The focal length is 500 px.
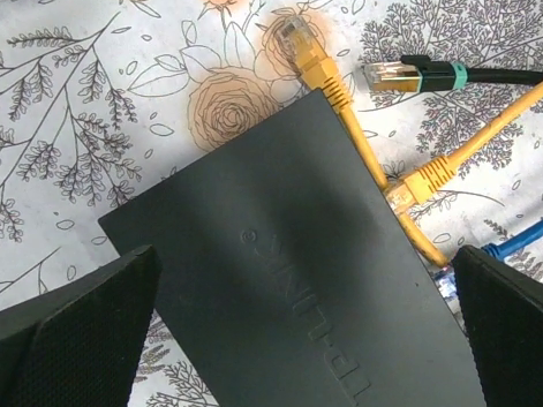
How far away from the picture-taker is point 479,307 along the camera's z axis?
12.4 centimetres

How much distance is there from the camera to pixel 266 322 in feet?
0.648

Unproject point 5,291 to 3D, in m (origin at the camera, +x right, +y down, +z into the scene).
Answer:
(-0.111, 0.036, 0.218)

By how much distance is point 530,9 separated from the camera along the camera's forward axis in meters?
0.217

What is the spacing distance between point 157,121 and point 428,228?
12.9 cm

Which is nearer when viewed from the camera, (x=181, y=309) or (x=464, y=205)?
(x=181, y=309)

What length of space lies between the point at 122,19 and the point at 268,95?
0.223 ft

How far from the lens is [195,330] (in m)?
0.197

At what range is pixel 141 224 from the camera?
193 mm

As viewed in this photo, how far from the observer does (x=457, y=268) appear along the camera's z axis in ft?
0.474

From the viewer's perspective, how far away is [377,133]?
219 mm

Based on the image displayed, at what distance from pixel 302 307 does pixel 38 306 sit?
0.375ft

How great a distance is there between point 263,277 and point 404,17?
12.9 cm

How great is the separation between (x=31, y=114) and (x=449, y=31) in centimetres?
18.4

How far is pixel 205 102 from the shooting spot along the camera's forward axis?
215mm

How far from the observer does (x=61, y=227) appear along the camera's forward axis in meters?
0.217

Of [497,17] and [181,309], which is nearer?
[181,309]

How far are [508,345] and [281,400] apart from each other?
116mm

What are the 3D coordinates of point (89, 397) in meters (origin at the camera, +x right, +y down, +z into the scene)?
(-0.037, 0.040, 0.107)

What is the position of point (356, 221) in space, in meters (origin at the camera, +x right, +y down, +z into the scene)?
(0.034, 0.007, 0.196)
